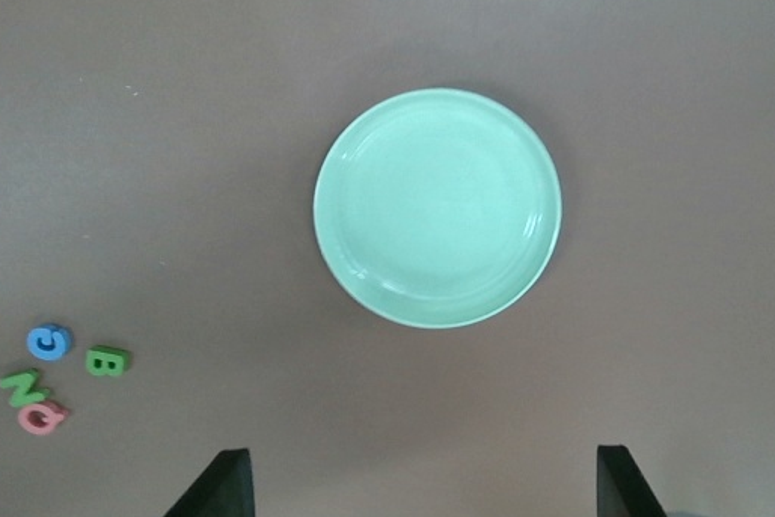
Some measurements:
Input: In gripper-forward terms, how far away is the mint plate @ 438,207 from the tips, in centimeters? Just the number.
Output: 33.3
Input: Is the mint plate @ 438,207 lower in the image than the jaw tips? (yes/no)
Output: No
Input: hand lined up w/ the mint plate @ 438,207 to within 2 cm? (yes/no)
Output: No
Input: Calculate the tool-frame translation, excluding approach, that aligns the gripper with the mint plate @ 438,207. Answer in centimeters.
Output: 0.7 left, 5.3 up
